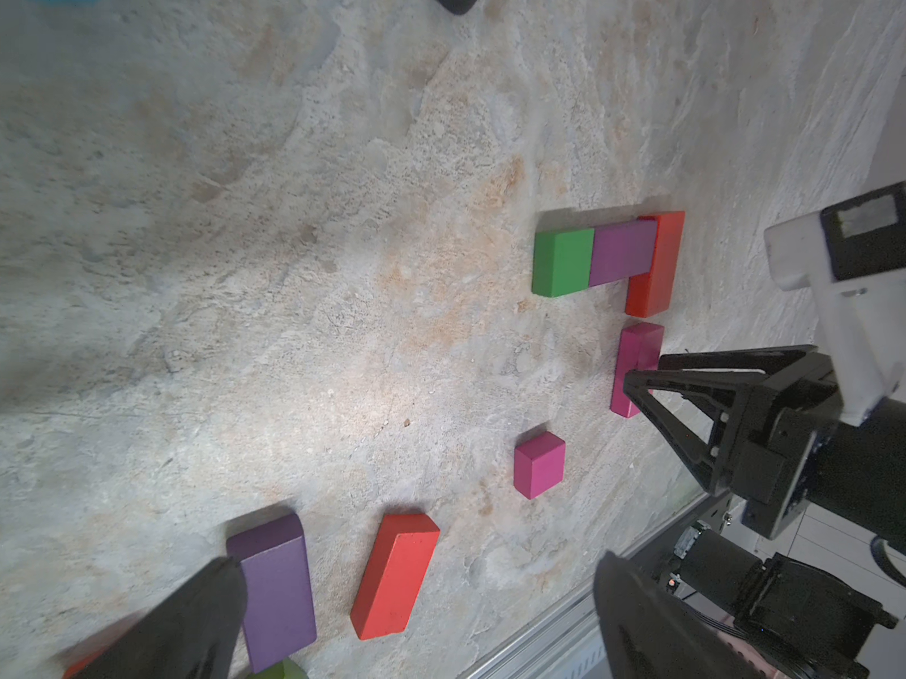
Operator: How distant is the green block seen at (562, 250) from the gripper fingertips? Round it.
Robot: 0.15 meters.
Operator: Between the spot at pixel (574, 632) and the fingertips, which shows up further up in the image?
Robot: The fingertips.
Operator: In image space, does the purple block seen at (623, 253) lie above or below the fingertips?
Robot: Above.
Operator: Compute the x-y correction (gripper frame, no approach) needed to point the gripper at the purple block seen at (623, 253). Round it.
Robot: Right by 0.11 meters; up by 0.04 meters.
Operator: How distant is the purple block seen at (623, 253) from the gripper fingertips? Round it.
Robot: 0.20 meters.
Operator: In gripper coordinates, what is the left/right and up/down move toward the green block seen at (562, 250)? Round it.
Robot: Right by 0.07 meters; up by 0.05 meters.
